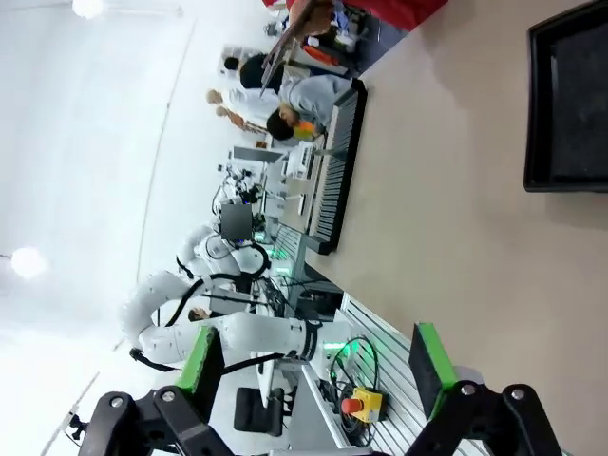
Q: How far off is the spot at (138,188) from whoever took this picture?
A: roughly 464 cm
Q: The spot at (59,162) — depth?
A: roughly 425 cm
Q: Which is at a greater distance from the camera, the spot at (590,190) or the spot at (194,40)?
A: the spot at (194,40)
Q: In this picture, how far from the camera is the spot at (122,12)?
A: roughly 403 cm
Q: If you measured from the camera, would the spot at (294,239) or the spot at (142,369) be closer?
A: the spot at (294,239)
